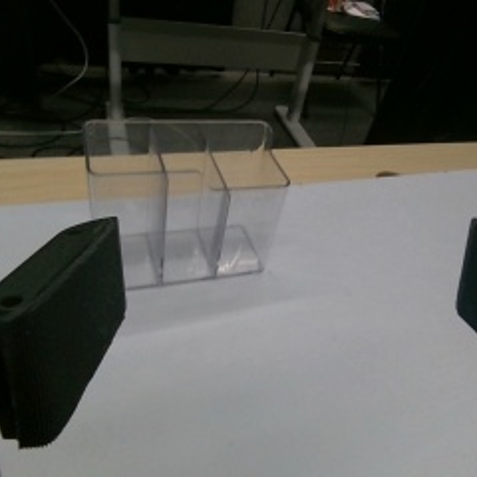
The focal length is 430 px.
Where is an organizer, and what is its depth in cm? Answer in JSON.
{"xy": [189, 181], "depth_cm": 26.3}
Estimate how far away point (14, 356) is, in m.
0.064
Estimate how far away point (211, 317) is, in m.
0.307
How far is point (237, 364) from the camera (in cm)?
28.3
